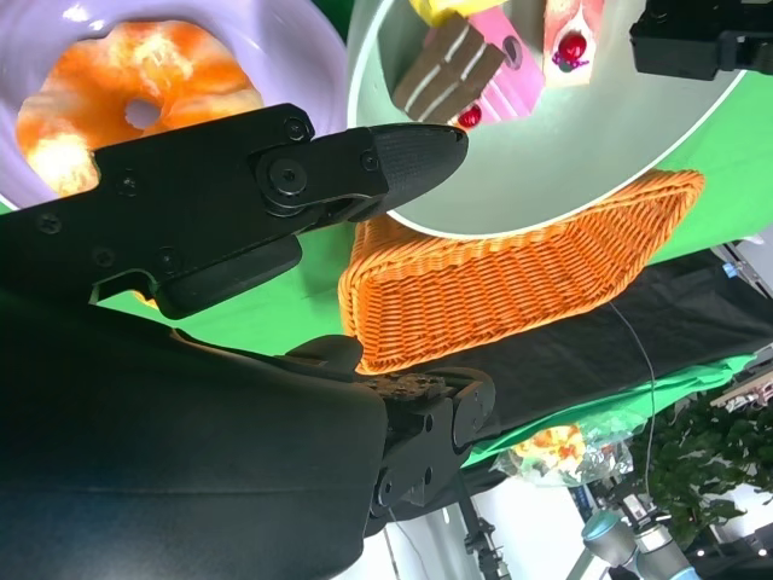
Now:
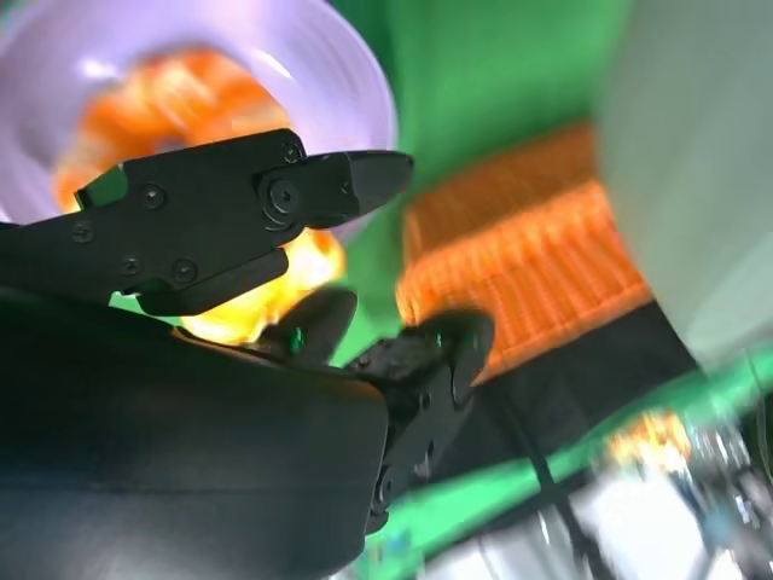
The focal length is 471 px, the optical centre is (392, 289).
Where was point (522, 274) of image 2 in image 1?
[460, 282]
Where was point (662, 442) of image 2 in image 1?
[564, 456]
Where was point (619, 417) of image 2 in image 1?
[530, 429]
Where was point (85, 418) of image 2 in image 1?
on the gripper
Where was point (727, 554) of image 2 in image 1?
[604, 561]
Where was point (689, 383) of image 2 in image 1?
[597, 408]
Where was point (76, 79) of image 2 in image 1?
[56, 24]
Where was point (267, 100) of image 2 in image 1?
[244, 84]
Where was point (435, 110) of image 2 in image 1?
hidden
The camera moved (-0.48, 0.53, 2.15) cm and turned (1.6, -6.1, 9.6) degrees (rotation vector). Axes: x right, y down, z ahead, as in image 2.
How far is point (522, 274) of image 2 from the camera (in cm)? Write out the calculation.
Match in image 1: (460, 282)
Lens distortion: small
With the camera's turn undone = (460, 282) rotated by (-1.6, 6.1, -9.6) degrees = (511, 279)
Disparity in x = 511 − 522 = -11 px
Pixels from centre = 511 − 392 = 119 px
Depth = (focal length × move right − pixels from centre × move ahead) ÷ disparity = (471 × (-0.48) − 119 × 2.15) ÷ (-11) = (-226.08 − 255.85) ÷ (-11) = -481.93 ÷ (-11) = 43.8 cm
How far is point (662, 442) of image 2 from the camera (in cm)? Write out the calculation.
Match in image 1: (564, 456)
Lens distortion: small
With the camera's turn undone = (564, 456) rotated by (-1.6, 6.1, -9.6) degrees = (654, 442)
Disparity in x = 654 − 662 = -8 px, too small to triangulate
Depth by eye ≈ 86.8 cm
